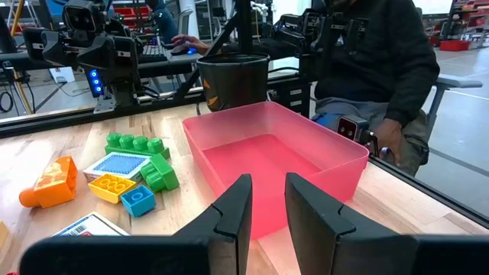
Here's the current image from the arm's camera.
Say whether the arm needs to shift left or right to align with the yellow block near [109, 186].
My answer: left.
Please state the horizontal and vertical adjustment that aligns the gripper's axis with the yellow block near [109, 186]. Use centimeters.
It's 20.4 centimeters to the left and 12.6 centimeters down in the gripper's frame.
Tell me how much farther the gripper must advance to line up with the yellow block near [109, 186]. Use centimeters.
Still 20.6 centimeters.
